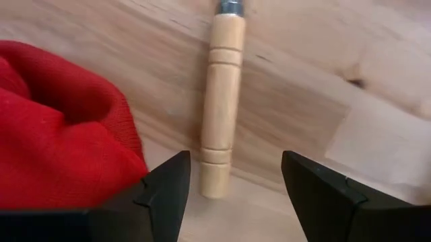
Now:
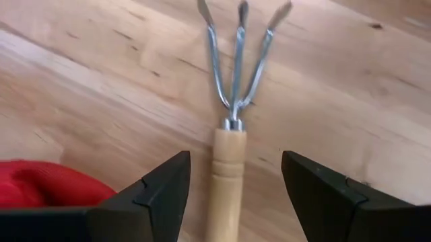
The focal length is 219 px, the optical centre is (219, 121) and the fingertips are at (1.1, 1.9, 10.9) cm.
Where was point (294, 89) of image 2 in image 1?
out of view
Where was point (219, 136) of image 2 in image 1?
[216, 23]
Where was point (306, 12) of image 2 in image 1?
out of view
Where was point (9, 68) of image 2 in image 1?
out of view
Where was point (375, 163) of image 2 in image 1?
[370, 61]
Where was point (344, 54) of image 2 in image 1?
out of view
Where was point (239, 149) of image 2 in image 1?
[237, 34]
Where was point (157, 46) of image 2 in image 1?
out of view
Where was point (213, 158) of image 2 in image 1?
[210, 48]
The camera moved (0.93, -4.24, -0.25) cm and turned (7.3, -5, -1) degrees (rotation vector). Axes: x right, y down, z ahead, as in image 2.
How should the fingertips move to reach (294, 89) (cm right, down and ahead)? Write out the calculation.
In image 1: out of view, so can't triangulate
Estimated depth: about 12.6 cm
Right of the camera = (x - centre x) * depth / focal length = (294 - 219) * 12.6 / 219 = 4.3 cm
Down from the camera = (y - centre y) * depth / focal length = (89 - 121) * 12.6 / 219 = -1.8 cm
From the fingertips = (right, down, depth) - fingertips = (4.3, -1.8, 12.6) - (1.1, 1.9, 10.9) = (3.2, -3.7, 1.7) cm
Between the fingers? no
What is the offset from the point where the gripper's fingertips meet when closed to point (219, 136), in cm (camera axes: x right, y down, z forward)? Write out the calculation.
In image 1: (216, 23)
Lens distortion: small
Without the rotation = (216, 23) rotated by (-7.3, 5, 1) degrees = (236, 55)
Shift in y = 55 - 136 = -81 px
Pixels from centre = 55 - 121 = -66 px
Depth = (focal length * move down - pixels from centre * move ahead) / shift = (219 * (-4.24) - (-66) * (-0.25)) / (-81) = (-928.56 - 16.5) / (-81) = -945.06 / (-81) = 11.7 cm
Right of the camera = (x - centre x) * depth / focal length = (219 - 219) * 11.7 / 219 = 0.0 cm
Down from the camera = (y - centre y) * depth / focal length = (136 - 121) * 11.7 / 219 = 0.8 cm
From the fingertips = (right, down, depth) - fingertips = (0.0, 0.8, 11.7) - (1.1, 1.9, 10.9) = (-1.1, -1.1, 0.8) cm
Between the fingers? maybe
